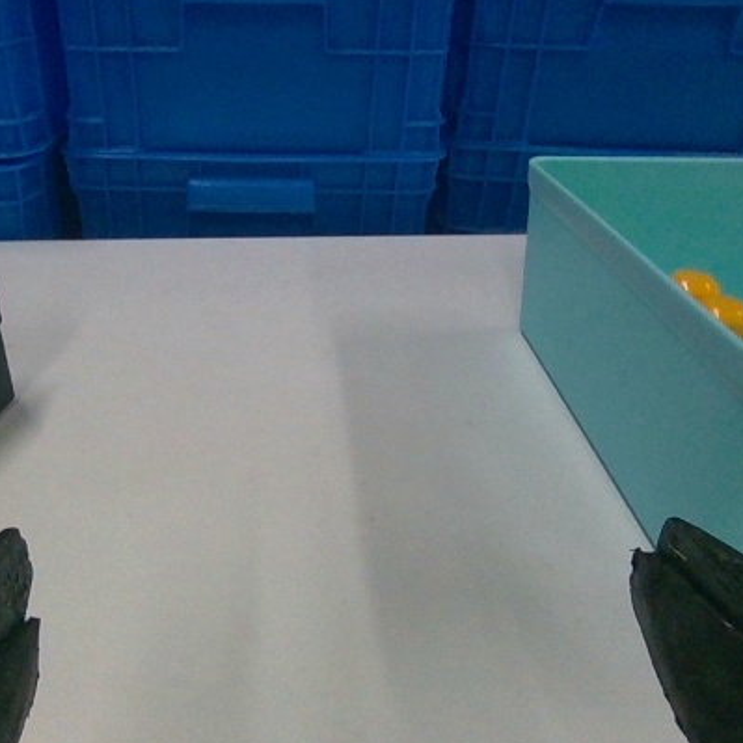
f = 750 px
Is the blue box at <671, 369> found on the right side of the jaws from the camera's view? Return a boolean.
True
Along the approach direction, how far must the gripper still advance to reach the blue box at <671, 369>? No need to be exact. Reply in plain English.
For the fingertips to be even with the blue box at <671, 369>, the arm must advance 0.15 m.
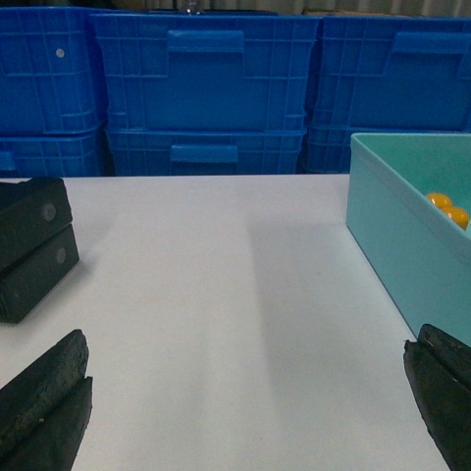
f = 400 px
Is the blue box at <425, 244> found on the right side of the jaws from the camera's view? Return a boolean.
True
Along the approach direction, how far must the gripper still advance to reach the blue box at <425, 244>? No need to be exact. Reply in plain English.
For the fingertips to be even with the blue box at <425, 244>, the arm must advance 0.15 m.
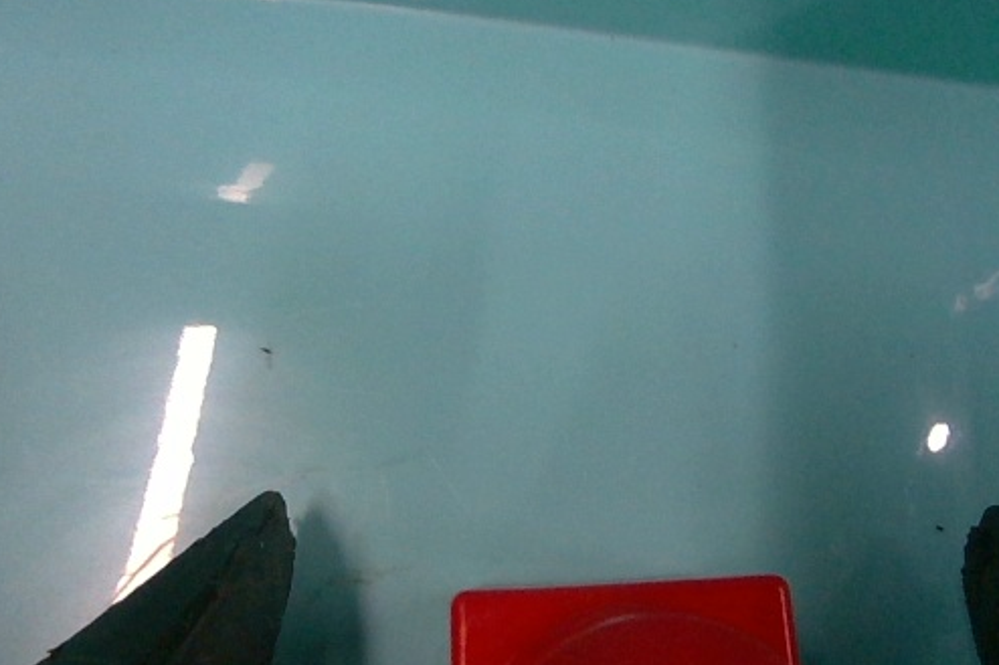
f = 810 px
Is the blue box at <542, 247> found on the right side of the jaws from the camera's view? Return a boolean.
False
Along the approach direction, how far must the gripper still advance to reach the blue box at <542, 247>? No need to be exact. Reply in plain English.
For the fingertips to be even with the blue box at <542, 247>, the arm must advance 0.03 m.
